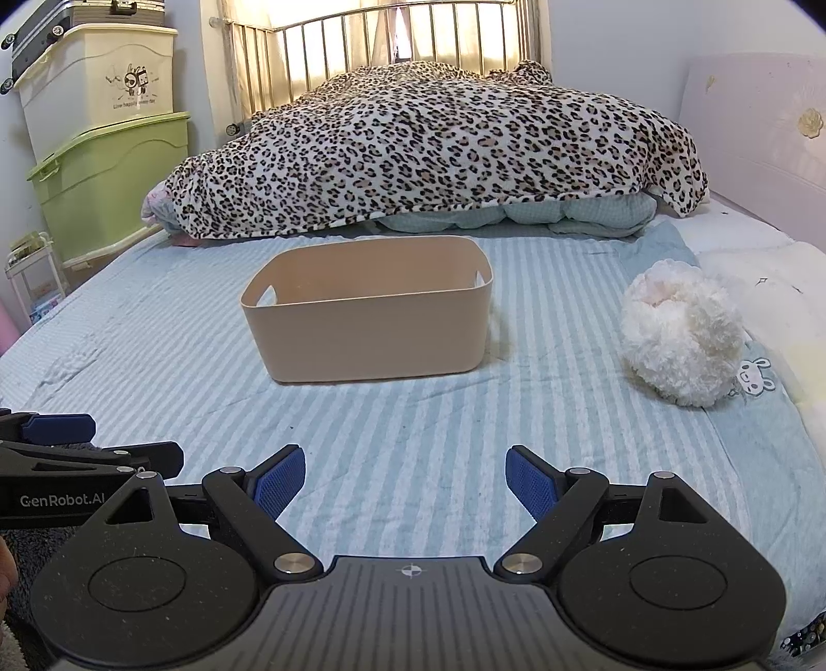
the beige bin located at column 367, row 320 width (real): 27.0 cm.
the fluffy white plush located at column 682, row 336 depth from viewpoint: 35.4 cm.
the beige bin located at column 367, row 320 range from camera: 40.2 cm.
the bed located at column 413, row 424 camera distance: 39.7 cm.
